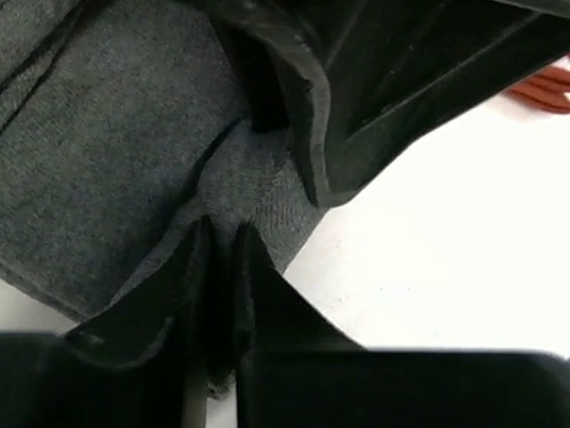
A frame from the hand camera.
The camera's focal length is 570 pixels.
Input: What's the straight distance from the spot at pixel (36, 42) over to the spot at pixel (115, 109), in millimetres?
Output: 27 millimetres
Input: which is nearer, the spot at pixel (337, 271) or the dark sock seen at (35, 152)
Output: The dark sock seen at (35, 152)
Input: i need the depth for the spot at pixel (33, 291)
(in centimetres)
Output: 14.1 centimetres
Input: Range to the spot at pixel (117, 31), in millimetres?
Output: 148 millimetres
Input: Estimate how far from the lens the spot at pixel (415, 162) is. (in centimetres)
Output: 21.7 centimetres
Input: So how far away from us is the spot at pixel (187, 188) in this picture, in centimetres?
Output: 15.8 centimetres
